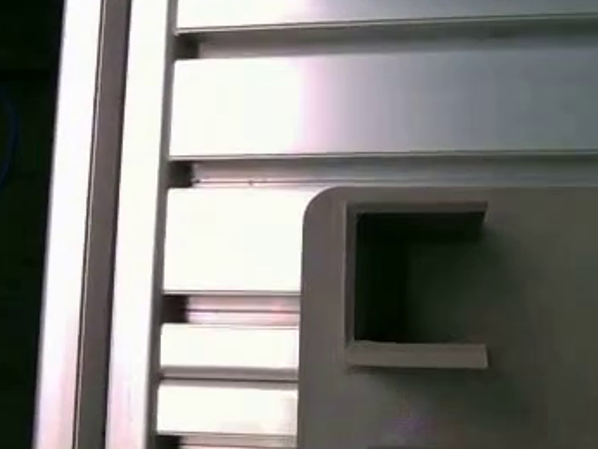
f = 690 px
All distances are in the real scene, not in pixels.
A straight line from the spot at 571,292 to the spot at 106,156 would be 13.3 cm long.
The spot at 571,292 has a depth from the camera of 17.2 cm.
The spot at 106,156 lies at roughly 20.1 cm from the camera.
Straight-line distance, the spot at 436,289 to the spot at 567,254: 3.5 cm.
